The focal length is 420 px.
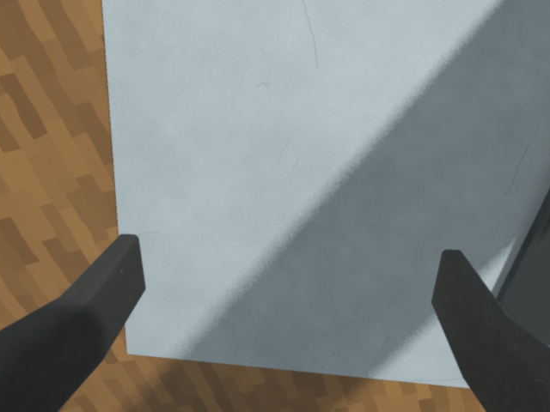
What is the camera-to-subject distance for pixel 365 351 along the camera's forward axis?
0.22 meters

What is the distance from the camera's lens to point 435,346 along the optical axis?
0.22m

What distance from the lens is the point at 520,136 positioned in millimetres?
171

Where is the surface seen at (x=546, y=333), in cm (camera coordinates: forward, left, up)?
(20.1, -13.6, -6.4)

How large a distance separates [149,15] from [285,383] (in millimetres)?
198

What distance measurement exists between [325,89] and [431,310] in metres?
0.12

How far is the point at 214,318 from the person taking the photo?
0.728ft

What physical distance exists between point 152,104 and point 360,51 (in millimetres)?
88

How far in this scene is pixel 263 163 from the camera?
185 millimetres

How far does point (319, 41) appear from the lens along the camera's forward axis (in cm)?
16.3

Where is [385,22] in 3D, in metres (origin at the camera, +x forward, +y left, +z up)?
(0.159, -0.043, 0.071)

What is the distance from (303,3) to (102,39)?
3.20 inches

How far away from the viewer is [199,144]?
184 mm

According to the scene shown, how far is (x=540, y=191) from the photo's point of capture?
0.18m

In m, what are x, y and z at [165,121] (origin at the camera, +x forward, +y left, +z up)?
(0.181, 0.046, 0.036)

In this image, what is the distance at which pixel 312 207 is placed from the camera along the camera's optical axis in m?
0.19

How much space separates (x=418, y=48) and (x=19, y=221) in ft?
0.65
